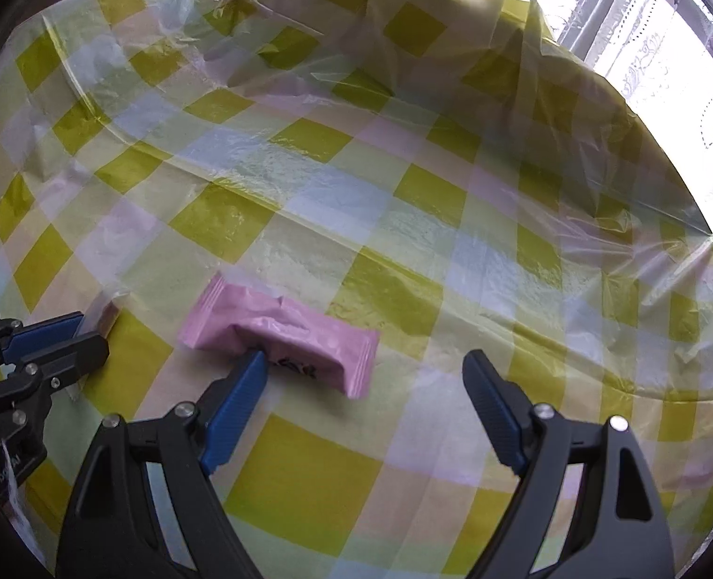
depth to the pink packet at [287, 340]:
112 mm
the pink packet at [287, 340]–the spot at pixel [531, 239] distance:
227 mm
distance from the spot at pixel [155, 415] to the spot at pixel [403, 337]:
134 mm
